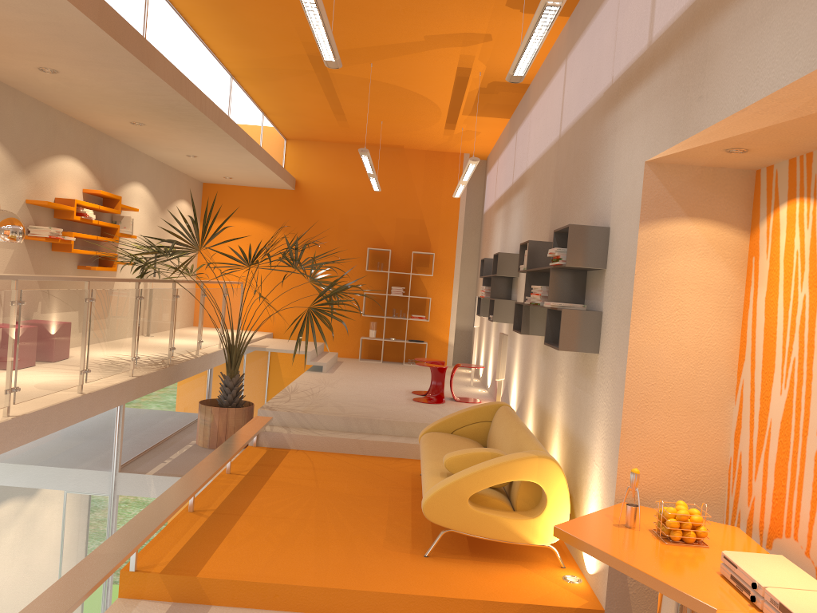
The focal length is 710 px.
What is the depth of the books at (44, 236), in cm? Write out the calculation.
Endpoints: (27, 235), (62, 237)
True size ≈ 36.3 cm
Size in the image = √((62 − 27)² + (237 − 235)²) = 35 px
Depth = focal length × true size / size in the image = 710 × 36.3 / 35 = 736.4 cm
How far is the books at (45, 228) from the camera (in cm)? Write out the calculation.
Endpoints: (27, 227), (62, 229)
True size ≈ 35.3 cm
Size in the image = √((62 − 27)² + (229 − 227)²) = 35 px
Depth = focal length × true size / size in the image = 710 × 35.3 / 35 = 716.1 cm
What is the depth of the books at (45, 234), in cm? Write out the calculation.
Endpoints: (29, 233), (62, 235)
True size ≈ 33.7 cm
Size in the image = √((62 − 29)² + (235 − 233)²) = 33 px
Depth = focal length × true size / size in the image = 710 × 33.7 / 33 = 725.1 cm
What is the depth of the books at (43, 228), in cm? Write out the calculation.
Endpoints: (27, 228), (62, 229)
True size ≈ 35.7 cm
Size in the image = √((62 − 27)² + (229 − 228)²) = 35 px
Depth = focal length × true size / size in the image = 710 × 35.7 / 35 = 724.2 cm
